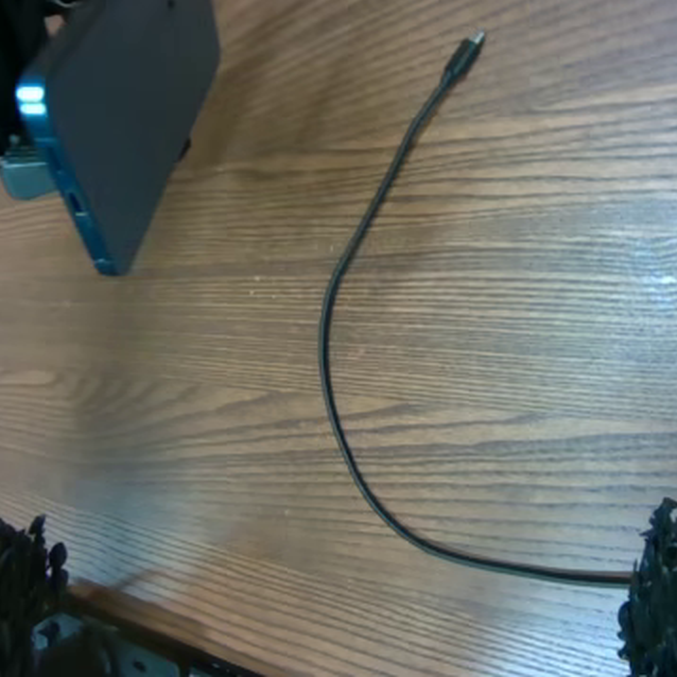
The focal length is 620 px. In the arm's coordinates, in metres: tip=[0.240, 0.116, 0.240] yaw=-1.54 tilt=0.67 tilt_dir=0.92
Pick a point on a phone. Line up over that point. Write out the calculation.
Phone: pixel (114, 84)
Spot straight below the gripper: (608, 396)
Error right in the image ~ -0.125 m
Error up in the image ~ 0.116 m
Image right, in the arm's axes = (cos(yaw), sin(yaw)) = (cos(-1.54), sin(-1.54)) = (0.031, -1.000)
Image up, in the arm's axes = (-sin(yaw), cos(yaw)) = (1.000, 0.031)
Move = error right * image right + error up * image up = -0.125 * (0.031, -1.000) + 0.116 * (1.000, 0.031) = (0.112, 0.129) m
Goal = tip + move = (0.240, 0.116) + (0.112, 0.129) = (0.352, 0.245) m
Distance to move = sqrt(0.112**2 + 0.129**2) = 0.171 m
Lined up before the move (within 0.02 m)? 0.171 >= 0.02, so no
